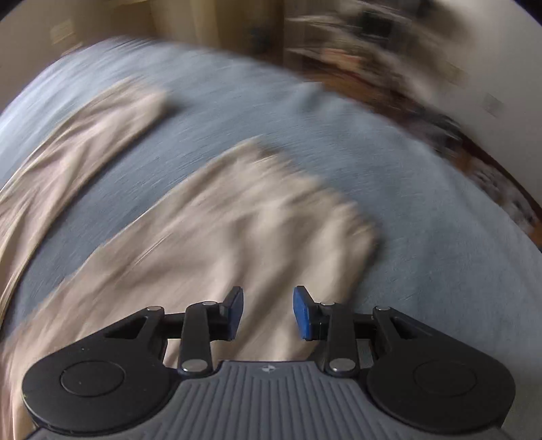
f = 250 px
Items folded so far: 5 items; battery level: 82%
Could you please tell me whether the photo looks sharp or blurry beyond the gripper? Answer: Everything beyond the gripper looks quite blurry, as if from motion.
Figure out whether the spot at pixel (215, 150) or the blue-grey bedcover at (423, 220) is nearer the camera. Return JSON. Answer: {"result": "blue-grey bedcover at (423, 220)"}
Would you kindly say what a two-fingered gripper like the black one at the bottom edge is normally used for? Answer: It is normally used for grasping and moving objects.
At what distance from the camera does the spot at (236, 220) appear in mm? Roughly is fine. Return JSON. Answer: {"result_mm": 214}
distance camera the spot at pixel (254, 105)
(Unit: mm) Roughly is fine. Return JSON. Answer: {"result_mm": 283}
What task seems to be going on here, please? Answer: Possibly handling or folding cloth
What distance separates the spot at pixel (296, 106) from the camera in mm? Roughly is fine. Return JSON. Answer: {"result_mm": 283}
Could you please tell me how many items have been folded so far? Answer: So far, 5 items have been folded.
